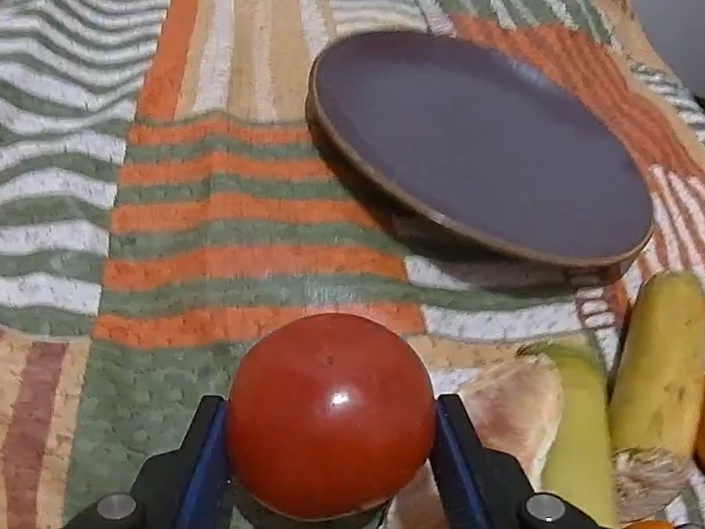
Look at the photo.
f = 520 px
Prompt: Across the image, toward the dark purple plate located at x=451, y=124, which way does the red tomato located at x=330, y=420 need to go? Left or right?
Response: right

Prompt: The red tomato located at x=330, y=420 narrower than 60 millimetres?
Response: yes

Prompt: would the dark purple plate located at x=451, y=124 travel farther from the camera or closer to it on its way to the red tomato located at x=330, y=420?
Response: closer

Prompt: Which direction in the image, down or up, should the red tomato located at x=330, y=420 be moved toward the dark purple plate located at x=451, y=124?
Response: up

